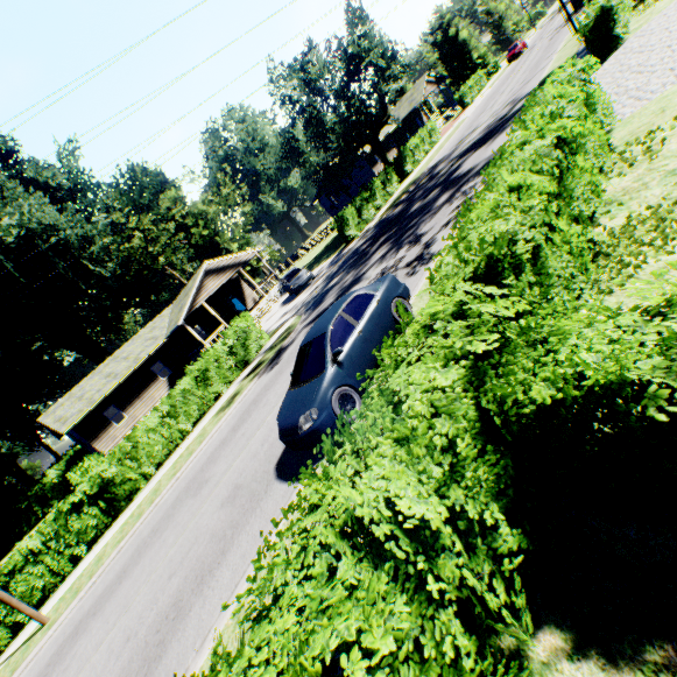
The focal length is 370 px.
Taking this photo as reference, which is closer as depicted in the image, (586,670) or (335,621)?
(335,621)

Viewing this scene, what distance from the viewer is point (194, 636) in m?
6.01

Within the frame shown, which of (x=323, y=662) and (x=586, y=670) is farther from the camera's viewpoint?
(x=586, y=670)

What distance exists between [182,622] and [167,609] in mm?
936

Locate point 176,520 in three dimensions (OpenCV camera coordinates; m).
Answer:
(-4.70, 5.27, 10.52)

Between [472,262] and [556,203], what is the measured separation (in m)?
2.67

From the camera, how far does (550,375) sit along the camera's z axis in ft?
9.56

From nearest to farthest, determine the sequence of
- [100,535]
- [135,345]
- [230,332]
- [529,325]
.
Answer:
[529,325], [100,535], [230,332], [135,345]

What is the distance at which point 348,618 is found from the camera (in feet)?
6.95

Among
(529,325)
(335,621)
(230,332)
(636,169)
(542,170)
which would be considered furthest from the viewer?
(230,332)

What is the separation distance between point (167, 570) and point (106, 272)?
4368 centimetres

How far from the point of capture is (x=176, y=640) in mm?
6261

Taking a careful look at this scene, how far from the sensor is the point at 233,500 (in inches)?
350

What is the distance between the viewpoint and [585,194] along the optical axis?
20.7 feet

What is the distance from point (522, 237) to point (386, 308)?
463 centimetres

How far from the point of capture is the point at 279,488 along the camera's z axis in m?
7.80

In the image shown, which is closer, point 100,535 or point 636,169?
point 636,169

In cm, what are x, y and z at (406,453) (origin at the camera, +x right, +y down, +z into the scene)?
(51, 88, 282)

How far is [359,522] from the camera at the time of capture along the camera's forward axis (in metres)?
2.54

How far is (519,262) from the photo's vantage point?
184 inches

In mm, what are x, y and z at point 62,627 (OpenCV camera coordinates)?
(-8089, 8459, 10454)

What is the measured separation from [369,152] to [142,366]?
38110mm

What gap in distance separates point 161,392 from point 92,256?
70.7ft
